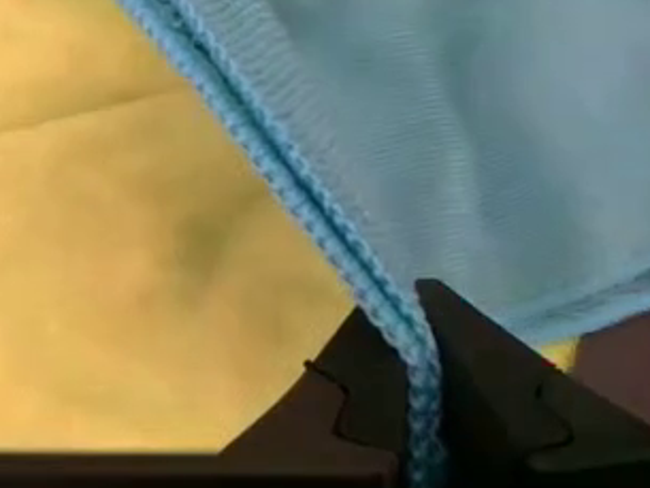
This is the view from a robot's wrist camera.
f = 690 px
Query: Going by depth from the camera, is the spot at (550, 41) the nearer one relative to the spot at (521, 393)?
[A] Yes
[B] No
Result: B
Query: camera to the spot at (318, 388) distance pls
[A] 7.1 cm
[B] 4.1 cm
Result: A
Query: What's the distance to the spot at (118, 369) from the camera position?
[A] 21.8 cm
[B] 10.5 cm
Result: A
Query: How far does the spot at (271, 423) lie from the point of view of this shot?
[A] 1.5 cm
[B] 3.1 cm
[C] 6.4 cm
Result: C
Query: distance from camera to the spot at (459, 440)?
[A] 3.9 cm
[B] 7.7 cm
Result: B
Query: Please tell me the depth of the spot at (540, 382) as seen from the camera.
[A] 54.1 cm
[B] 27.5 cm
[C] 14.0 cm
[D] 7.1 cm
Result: D
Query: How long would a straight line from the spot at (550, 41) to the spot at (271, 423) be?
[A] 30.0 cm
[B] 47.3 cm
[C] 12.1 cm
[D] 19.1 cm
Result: D
